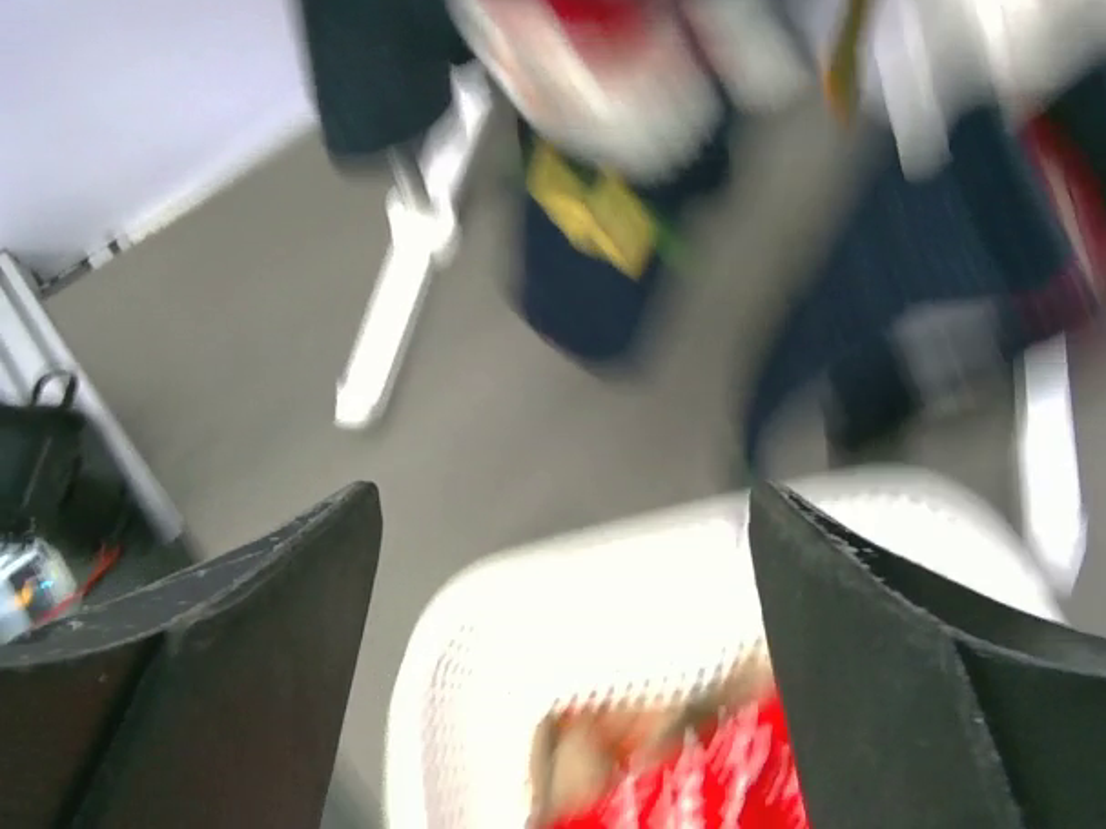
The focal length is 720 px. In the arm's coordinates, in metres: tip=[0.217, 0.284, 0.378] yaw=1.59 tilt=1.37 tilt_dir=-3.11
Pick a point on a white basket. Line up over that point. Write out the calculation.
White basket: at (602, 614)
Going straight down, the gripper lands at: (591, 692)
Offset right in the image ≈ 0.007 m
Offset up in the image ≈ 0.048 m
Image right, in the arm's axes = (cos(yaw), sin(yaw)) = (cos(1.59), sin(1.59)) = (-0.019, 1.000)
Image up, in the arm's axes = (-sin(yaw), cos(yaw)) = (-1.000, -0.019)
Move = offset right * image right + offset up * image up = 0.007 * (-0.019, 1.000) + 0.048 * (-1.000, -0.019) = (-0.048, 0.006) m
New position = tip + move = (0.217, 0.284) + (-0.048, 0.006) = (0.169, 0.290) m
Length of the move = sqrt((-0.048)^2 + 0.006^2) = 0.048 m
Lined up to begin with (within 0.02 m)? 0.048 >= 0.02, so no
